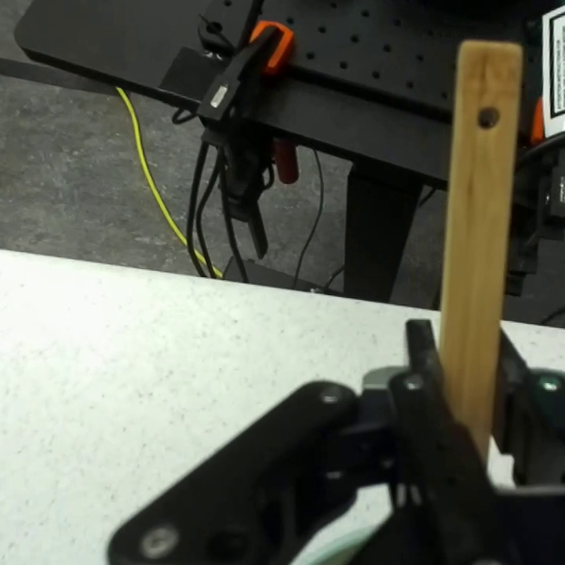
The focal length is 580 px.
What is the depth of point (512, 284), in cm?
42.7
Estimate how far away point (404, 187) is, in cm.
57.9
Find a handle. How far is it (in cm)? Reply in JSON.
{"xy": [479, 203], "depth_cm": 12.9}
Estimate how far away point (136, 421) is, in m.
0.306
